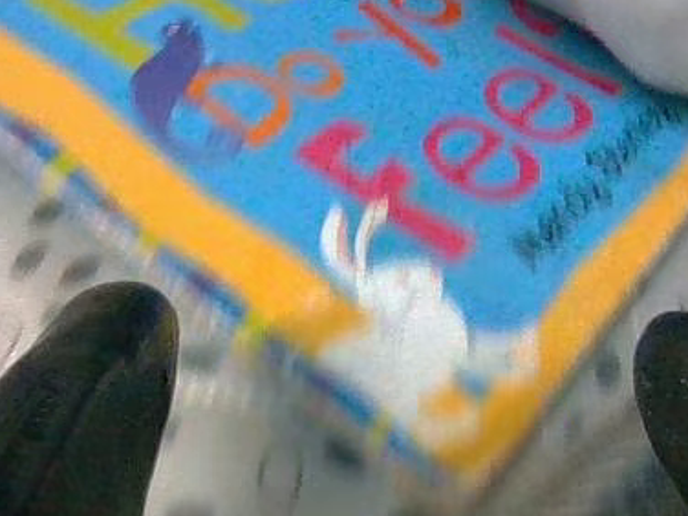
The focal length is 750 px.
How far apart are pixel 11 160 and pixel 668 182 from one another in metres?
0.14

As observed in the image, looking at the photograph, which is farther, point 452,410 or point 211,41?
point 211,41

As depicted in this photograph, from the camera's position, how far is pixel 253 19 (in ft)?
0.60

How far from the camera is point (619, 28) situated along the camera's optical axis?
155 mm

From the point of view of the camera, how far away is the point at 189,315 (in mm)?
138

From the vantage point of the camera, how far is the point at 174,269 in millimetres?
143

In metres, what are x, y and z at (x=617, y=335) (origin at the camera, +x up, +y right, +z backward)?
(-0.015, 0.053, -0.141)

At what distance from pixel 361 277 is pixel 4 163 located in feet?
0.26

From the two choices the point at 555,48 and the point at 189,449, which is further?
the point at 555,48

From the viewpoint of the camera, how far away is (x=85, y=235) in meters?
0.15

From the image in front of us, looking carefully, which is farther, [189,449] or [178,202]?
[178,202]

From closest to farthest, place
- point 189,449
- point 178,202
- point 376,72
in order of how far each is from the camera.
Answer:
point 189,449 < point 178,202 < point 376,72

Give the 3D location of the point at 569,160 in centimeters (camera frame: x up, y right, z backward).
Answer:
(2.1, 4.9, -16.0)

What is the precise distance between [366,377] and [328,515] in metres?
0.03

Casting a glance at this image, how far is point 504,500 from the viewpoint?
4.85 inches

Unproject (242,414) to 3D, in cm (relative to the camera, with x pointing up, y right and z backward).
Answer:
(-2.7, -1.8, -12.9)

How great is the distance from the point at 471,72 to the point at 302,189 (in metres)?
0.05

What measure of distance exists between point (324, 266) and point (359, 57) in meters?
0.06

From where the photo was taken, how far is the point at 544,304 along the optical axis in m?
0.14

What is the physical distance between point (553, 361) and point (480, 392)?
0.052ft

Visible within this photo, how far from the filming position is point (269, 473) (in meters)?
0.12

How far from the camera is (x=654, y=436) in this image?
98 millimetres

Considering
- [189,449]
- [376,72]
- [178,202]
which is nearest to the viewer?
[189,449]
